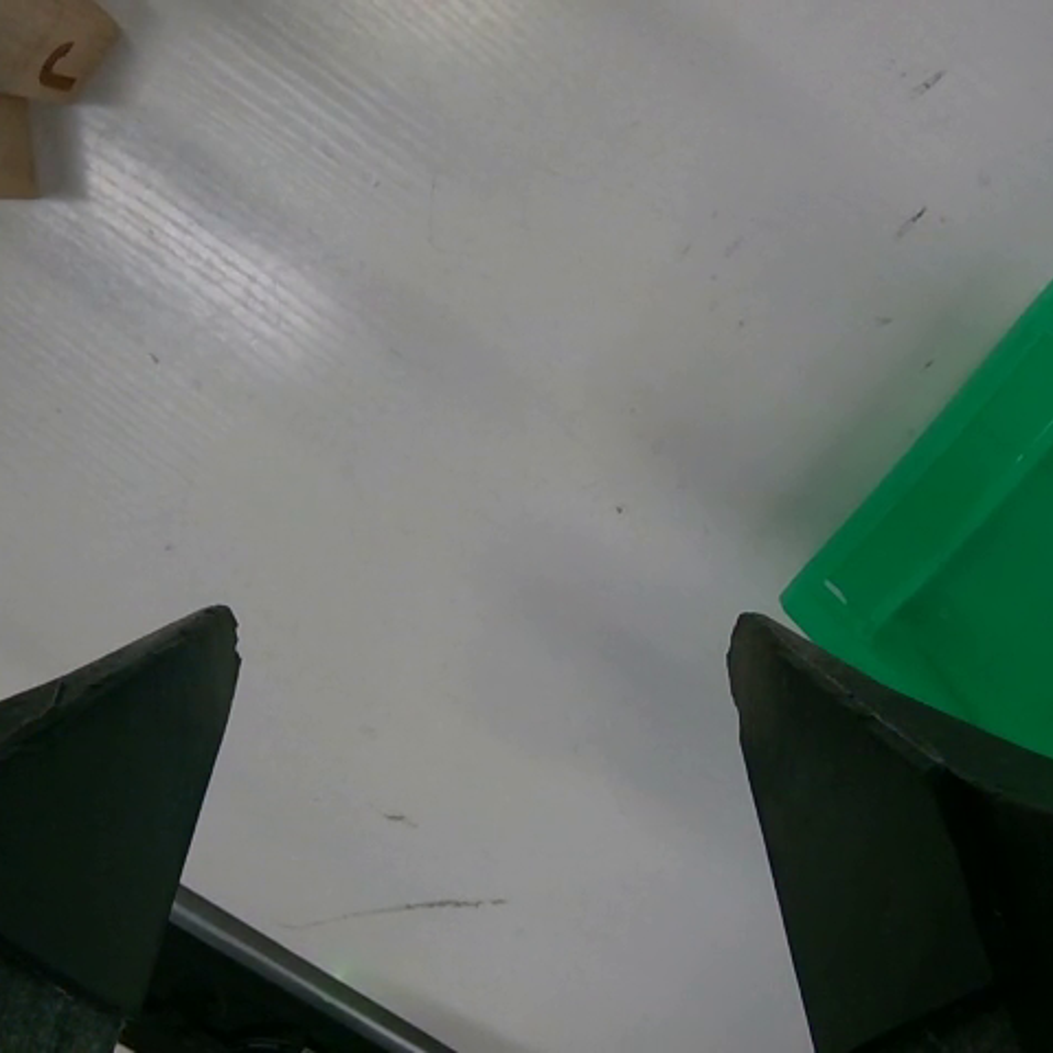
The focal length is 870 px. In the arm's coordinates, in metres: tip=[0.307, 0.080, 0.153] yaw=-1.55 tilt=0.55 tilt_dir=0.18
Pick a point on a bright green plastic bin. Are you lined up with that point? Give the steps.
Bright green plastic bin: pixel (1008, 582)
Going straight down, the gripper lands at: (543, 435)
Error right in the picture ≈ 0.154 m
Error up in the picture ≈ -0.047 m
Picture right, in the arm's axes = (cos(yaw), sin(yaw)) = (cos(-1.55), sin(-1.55)) = (0.021, -1.000)
Picture up, in the arm's axes = (-sin(yaw), cos(yaw)) = (1.000, 0.021)
Move = error right × picture right + error up × picture up = 0.154 × (0.021, -1.000) + (-0.047) × (1.000, 0.021) = (-0.044, -0.155) m
Goal = tip + move = (0.307, 0.080) + (-0.044, -0.155) = (0.263, -0.075) m
Distance to move = √((-0.044)² + (-0.155)²) = 0.161 m
Lined up (within 0.02 m)? 0.161 ≥ 0.02, so no
